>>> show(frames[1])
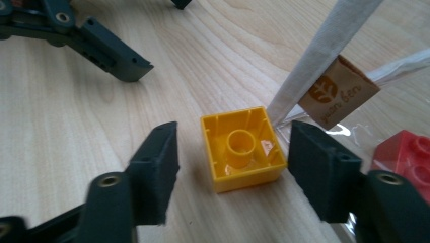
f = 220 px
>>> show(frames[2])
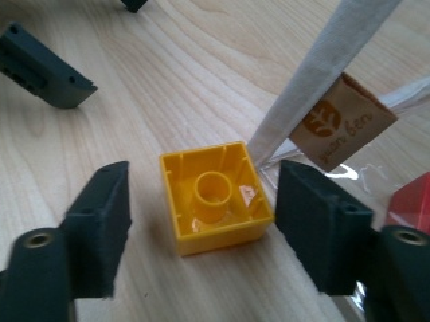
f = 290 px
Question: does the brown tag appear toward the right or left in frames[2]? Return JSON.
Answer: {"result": "right"}

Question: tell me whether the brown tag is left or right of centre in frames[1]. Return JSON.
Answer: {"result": "right"}

